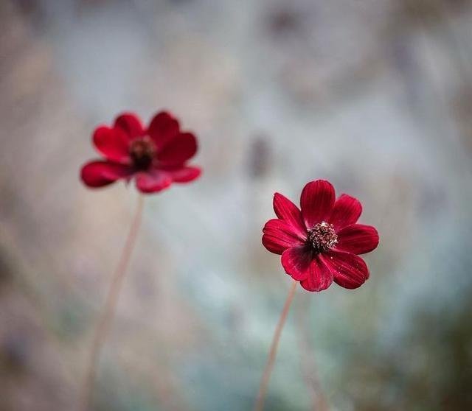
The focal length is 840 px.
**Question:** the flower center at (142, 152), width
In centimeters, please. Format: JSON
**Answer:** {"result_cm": 0.9}

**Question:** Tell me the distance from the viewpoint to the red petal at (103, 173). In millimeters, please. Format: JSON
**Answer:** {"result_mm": 300}

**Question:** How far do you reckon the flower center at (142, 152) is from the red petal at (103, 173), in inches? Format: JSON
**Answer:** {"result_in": 0.7}

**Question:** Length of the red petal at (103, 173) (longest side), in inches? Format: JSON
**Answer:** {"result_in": 0.7}

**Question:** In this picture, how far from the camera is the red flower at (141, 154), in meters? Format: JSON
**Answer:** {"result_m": 0.310}

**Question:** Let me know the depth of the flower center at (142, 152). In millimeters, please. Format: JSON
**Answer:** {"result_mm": 310}

